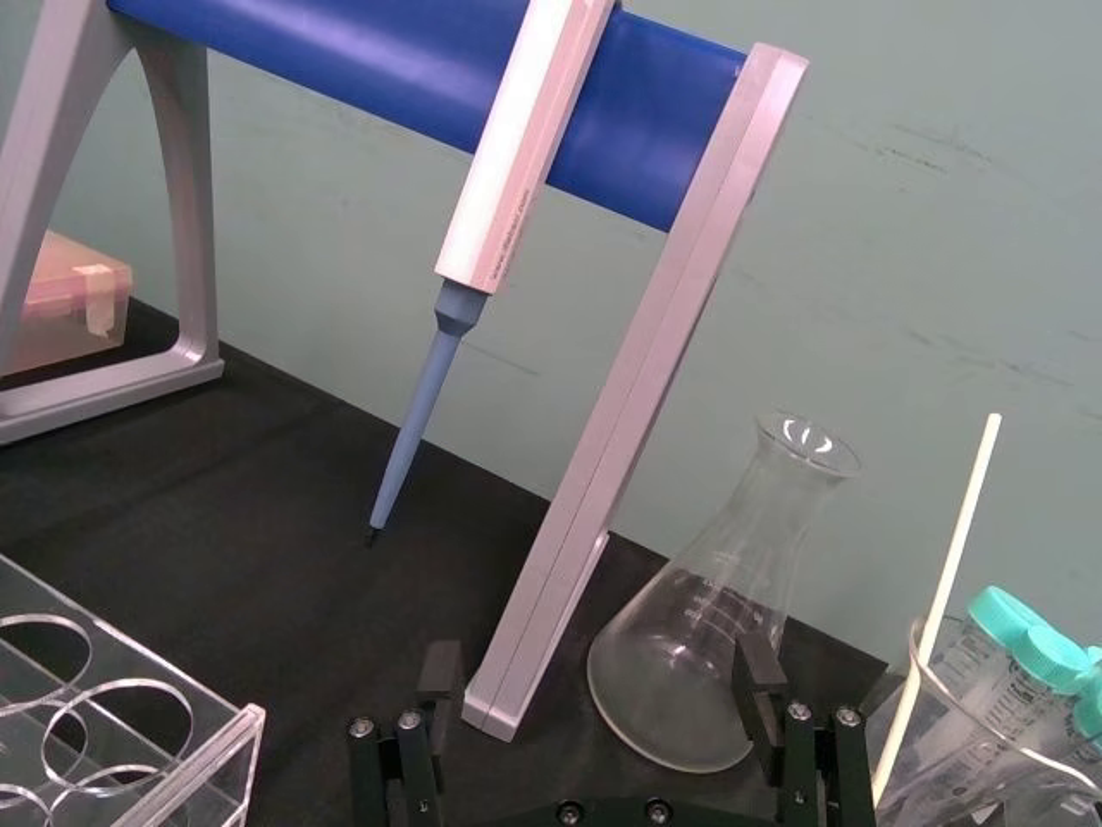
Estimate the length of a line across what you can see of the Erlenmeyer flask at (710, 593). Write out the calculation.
Actual span ≈ 15.4 cm
Edge pixels: (647, 756), (781, 413)
Apparent span = sqrt((781 - 647)^2 + (756 - 413)^2) = 368 px
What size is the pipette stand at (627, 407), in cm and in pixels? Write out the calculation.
Actual span ≈ 27.6 cm
Edge pixels: (485, 732), (784, 52)
Apparent span = sqrt((784 - 485)^2 + (732 - 52)^2) = 743 px
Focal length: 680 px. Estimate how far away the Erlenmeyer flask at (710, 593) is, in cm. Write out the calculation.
Distance from the camera = focal length * actual span / apparent span = 680 * 15.4 / 368 = 28.5 cm
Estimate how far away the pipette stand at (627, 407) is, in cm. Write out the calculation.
Distance from the camera = focal length * actual span / apparent span = 680 * 27.6 / 743 = 25.3 cm
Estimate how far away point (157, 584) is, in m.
0.285
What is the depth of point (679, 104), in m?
0.239
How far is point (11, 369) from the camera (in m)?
0.372
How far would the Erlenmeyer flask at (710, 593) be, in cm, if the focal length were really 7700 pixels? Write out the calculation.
Distance from the camera = focal length * actual span / apparent span = 7700 * 15.4 / 368 = 322.2 cm
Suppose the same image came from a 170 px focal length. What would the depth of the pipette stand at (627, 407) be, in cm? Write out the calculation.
Distance from the camera = focal length * actual span / apparent span = 170 * 27.6 / 743 = 6.3 cm
